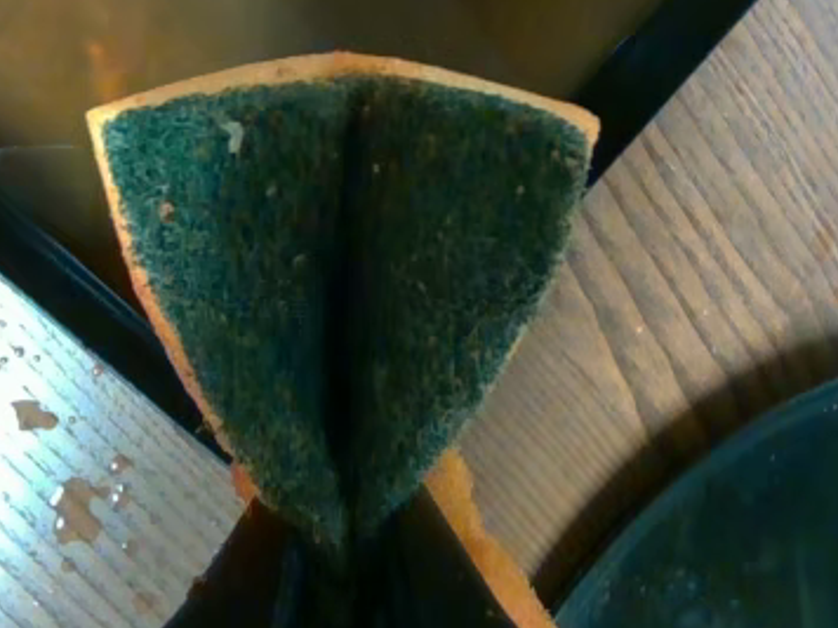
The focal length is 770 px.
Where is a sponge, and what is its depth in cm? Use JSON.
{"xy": [342, 186], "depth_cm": 7.9}
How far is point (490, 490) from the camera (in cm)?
25.6
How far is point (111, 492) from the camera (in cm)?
22.5
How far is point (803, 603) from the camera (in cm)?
29.0
